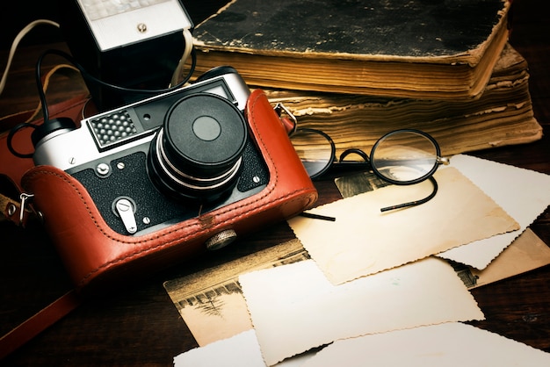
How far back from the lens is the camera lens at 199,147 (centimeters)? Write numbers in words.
forty-two centimetres
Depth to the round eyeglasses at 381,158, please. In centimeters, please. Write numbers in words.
fifty-four centimetres
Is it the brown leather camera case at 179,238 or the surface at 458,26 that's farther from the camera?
the surface at 458,26
